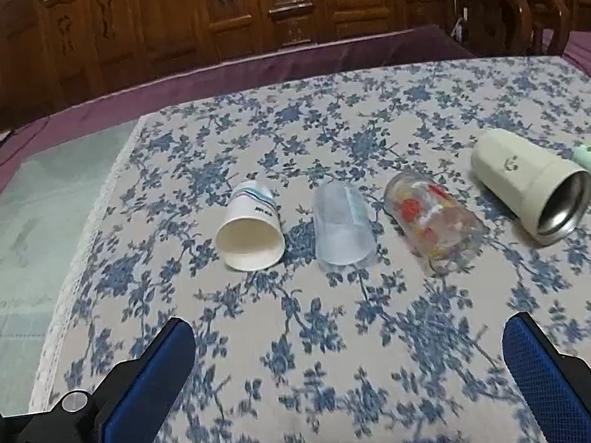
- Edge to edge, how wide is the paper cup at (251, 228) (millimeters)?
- 66 millimetres
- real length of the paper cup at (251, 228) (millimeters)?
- 93 millimetres
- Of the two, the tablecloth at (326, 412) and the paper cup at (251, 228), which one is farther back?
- the paper cup
